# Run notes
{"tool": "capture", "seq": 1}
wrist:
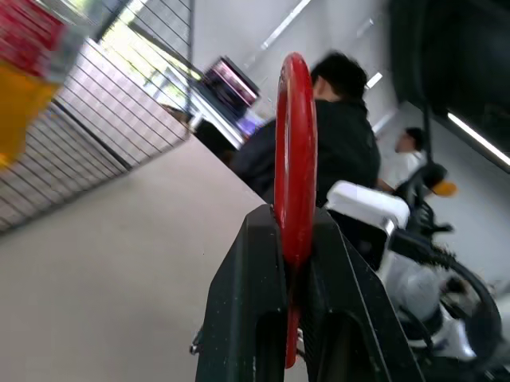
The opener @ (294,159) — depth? The depth is 6.3cm.
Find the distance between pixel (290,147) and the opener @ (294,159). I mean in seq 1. It's about 0.3cm.
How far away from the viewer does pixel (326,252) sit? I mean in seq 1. Its depth is about 6.7cm.
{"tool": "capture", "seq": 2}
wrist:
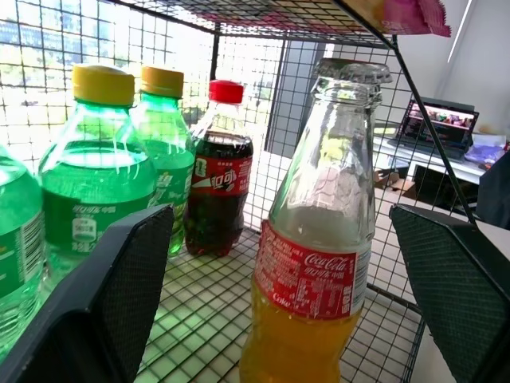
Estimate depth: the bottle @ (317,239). I'd estimate 14.1cm.
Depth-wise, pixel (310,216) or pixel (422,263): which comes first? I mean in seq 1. Pixel (310,216) is the nearer one.
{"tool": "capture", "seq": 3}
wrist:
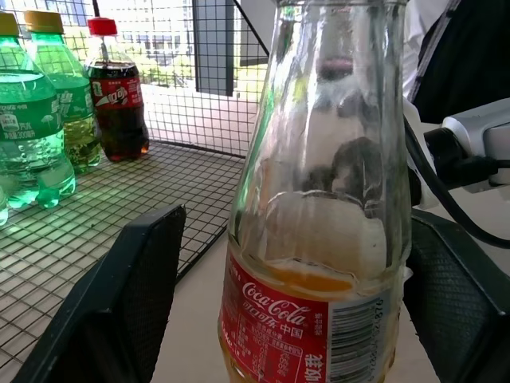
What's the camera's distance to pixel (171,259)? I'd estimate 8.4cm.
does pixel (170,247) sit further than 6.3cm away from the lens Yes.
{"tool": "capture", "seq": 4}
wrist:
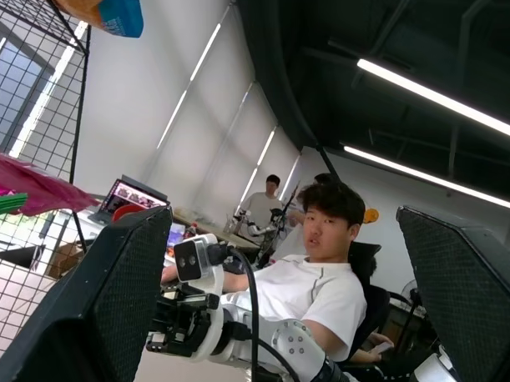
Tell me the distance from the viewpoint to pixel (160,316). Its depth is about 28.6cm.
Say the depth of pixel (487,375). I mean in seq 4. Pixel (487,375) sits about 6.5cm away.
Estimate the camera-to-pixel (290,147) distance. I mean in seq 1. The depth is 6.4cm.
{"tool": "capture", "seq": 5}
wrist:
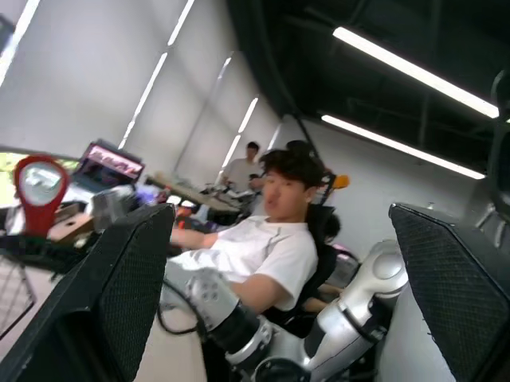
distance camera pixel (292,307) That's 88.5cm.
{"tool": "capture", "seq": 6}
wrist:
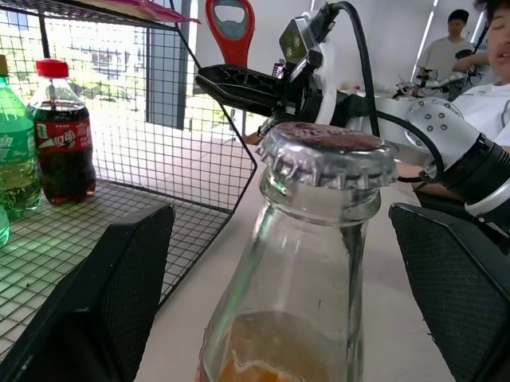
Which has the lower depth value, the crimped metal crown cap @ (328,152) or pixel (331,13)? The crimped metal crown cap @ (328,152) is closer to the camera.
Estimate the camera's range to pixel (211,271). About 28.6cm from the camera.
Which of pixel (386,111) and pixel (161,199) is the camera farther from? That would be pixel (161,199).
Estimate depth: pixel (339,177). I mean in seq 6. That's 7.6cm.
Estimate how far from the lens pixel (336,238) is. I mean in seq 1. 7.1cm from the camera.
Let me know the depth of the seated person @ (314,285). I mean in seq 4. Roughly 95.2cm.
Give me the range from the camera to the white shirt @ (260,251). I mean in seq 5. I'd estimate 97.3cm.
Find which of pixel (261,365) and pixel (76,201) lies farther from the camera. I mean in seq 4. Probably pixel (261,365).
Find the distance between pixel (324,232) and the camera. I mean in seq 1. Roughly 7.2cm from the viewpoint.
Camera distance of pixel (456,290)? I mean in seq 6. Around 6.8cm.
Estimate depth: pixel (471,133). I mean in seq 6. Approximately 25.8cm.
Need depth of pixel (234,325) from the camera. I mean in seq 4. Maybe 31.7cm.
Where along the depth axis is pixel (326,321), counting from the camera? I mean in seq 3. Around 6.9cm.
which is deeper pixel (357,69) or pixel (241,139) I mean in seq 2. Pixel (241,139), by depth.
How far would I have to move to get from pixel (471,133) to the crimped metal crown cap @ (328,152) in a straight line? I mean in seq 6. roughly 24.5cm
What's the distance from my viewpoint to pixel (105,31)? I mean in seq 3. It's roughly 33.7cm from the lens.
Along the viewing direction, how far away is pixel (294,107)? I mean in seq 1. It's roughly 6.6cm from the lens.
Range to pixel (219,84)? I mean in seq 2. Estimated at 26.1cm.
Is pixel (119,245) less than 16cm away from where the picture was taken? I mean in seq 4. Yes.
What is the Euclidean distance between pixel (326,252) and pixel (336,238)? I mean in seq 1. Straight line: 0.5cm.
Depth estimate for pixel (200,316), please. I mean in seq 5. Estimated at 36.3cm.
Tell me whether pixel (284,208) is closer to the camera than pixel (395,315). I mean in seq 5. No.
